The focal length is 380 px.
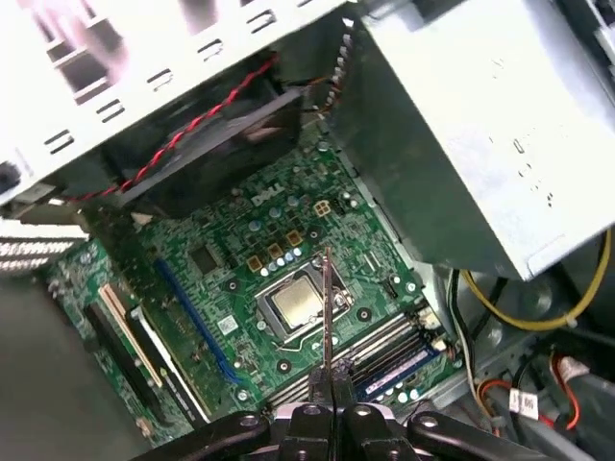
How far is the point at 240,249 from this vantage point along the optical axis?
0.298 metres

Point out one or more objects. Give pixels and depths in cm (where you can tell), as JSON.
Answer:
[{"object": "grey power supply box", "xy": [480, 144], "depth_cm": 16.4}, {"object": "blue stick", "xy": [399, 369], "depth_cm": 28.5}, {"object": "processor socket", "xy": [299, 305], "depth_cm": 29.4}, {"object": "ram", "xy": [327, 307]}]

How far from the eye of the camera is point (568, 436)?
22.8cm

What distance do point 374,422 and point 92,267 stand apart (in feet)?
0.870

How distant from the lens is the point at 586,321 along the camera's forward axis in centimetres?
31.1

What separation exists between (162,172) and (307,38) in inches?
3.55

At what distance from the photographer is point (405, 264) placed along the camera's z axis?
0.999 ft

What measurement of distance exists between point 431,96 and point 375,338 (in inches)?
7.68

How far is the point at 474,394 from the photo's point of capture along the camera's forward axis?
0.957ft

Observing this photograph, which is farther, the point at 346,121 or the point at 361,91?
the point at 346,121

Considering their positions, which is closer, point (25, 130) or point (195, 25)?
point (25, 130)

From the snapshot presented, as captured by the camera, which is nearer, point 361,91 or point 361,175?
point 361,91

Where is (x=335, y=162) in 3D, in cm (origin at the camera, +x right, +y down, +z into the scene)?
(2.4, -5.8, 30.4)

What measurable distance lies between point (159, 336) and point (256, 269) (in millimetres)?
89

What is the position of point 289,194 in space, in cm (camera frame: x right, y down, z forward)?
(-1.3, -3.2, 30.1)

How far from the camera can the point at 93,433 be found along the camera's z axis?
25.1cm

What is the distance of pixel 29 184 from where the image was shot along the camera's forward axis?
14.0 centimetres

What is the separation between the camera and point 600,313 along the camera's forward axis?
0.293 metres
